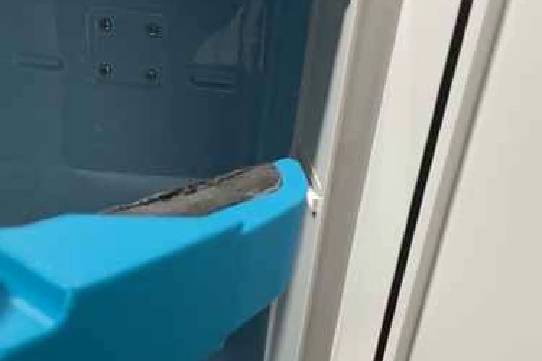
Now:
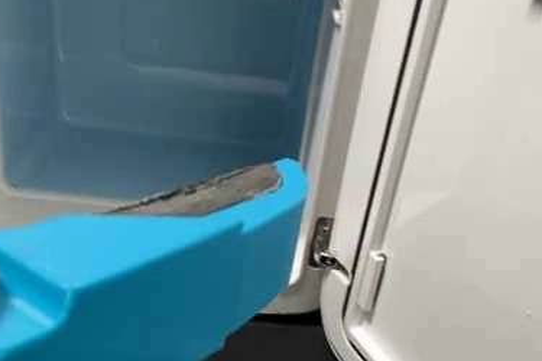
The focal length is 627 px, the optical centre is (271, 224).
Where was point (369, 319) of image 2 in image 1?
out of view
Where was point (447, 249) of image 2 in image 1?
out of view
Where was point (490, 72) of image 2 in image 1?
[513, 318]
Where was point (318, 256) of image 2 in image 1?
out of view
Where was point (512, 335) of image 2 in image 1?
out of view
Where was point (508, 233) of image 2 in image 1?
out of view
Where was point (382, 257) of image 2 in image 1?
out of view
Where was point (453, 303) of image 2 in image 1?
out of view
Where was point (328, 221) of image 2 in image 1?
out of view
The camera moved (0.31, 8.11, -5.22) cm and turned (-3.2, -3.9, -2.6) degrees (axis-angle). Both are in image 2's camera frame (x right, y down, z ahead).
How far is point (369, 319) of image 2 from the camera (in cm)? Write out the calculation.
Match in image 1: out of view, so can't triangulate
Depth by eye ≈ 34.0 cm
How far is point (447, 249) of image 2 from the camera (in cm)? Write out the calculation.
Match in image 1: out of view, so can't triangulate
Depth by eye ≈ 27.9 cm
